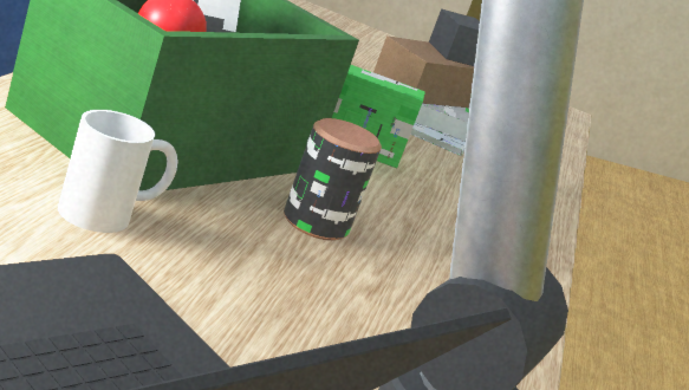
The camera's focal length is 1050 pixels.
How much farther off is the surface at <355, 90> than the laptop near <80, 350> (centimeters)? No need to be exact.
58 centimeters

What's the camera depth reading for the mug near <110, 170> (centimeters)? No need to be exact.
92 centimeters

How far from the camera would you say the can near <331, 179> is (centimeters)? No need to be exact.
106 centimeters

